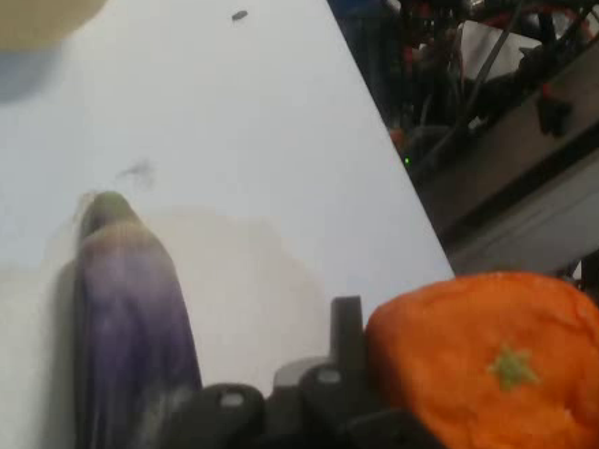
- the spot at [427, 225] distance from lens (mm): 331
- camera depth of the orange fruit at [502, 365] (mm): 149
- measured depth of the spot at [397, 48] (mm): 711
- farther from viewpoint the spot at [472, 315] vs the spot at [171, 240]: spot at [171, 240]
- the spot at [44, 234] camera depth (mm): 259
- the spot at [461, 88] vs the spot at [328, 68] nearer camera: spot at [328, 68]
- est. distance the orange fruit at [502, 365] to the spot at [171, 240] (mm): 151
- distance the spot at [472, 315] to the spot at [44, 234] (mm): 152
